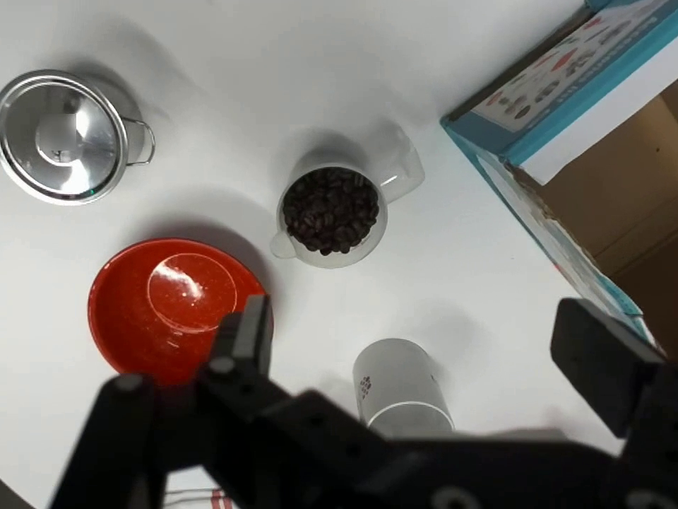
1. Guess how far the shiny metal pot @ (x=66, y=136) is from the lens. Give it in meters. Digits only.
0.38
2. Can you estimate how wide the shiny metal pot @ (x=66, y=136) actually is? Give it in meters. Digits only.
0.11
